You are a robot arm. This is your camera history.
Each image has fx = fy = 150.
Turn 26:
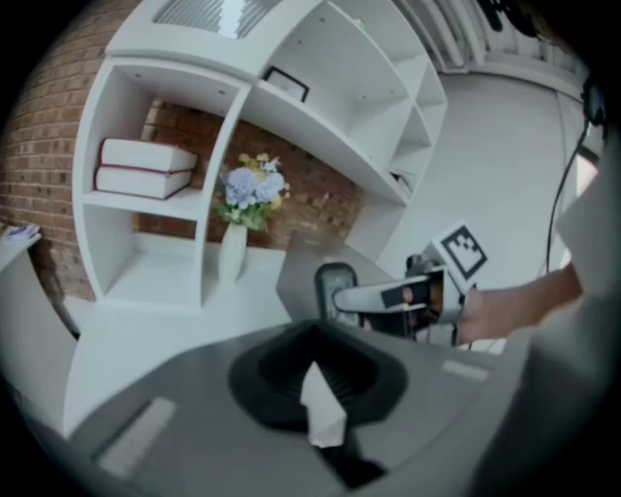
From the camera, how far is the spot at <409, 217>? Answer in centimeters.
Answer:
85.4
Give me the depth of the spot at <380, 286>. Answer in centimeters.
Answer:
14.3
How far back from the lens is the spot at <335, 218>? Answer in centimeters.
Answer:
81.2
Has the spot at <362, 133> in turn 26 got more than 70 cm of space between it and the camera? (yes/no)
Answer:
No.
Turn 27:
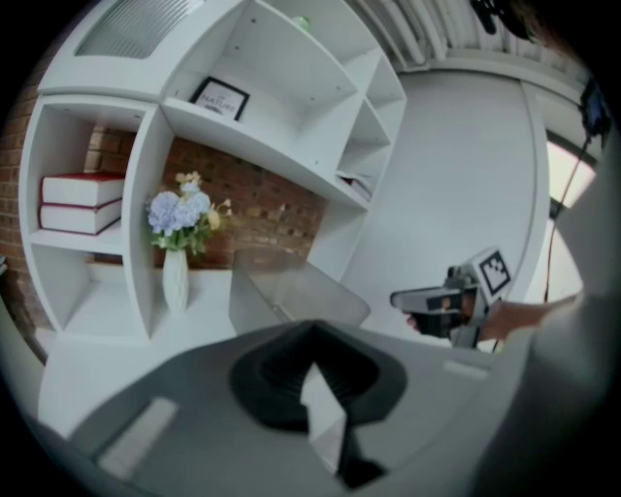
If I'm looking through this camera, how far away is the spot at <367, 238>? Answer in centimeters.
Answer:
93.2
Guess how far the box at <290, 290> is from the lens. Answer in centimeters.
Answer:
57.2
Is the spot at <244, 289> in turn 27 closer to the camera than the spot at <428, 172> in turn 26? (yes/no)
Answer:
Yes.
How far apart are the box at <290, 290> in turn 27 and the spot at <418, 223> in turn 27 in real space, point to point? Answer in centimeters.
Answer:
77.5
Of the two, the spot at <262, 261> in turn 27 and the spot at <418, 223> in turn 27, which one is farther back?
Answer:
spot at <418, 223> in turn 27
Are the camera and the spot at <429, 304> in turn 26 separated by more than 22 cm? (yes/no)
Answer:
No.
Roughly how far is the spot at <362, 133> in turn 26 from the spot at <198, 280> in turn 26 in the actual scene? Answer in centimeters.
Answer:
70.1
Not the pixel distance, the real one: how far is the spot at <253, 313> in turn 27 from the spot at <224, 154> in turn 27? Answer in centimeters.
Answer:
52.6
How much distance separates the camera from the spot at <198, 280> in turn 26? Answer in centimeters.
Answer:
27.9
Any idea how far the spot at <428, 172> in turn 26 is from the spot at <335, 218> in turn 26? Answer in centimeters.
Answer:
73.3
